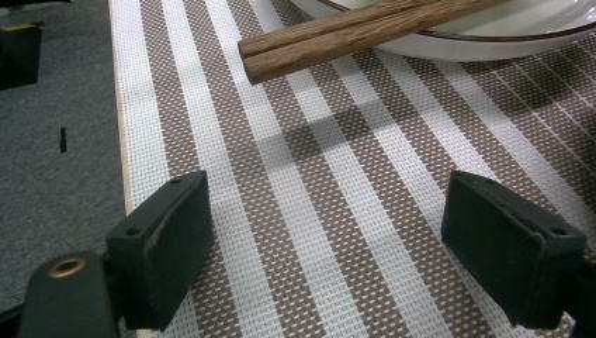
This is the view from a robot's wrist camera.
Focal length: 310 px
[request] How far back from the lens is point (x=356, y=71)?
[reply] 141 mm
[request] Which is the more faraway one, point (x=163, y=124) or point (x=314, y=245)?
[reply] point (x=163, y=124)
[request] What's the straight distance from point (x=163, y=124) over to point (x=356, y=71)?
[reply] 88 mm
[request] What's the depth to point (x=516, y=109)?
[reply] 130 mm
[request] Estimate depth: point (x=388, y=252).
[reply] 99 mm
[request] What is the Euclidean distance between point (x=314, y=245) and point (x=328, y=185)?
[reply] 23 mm
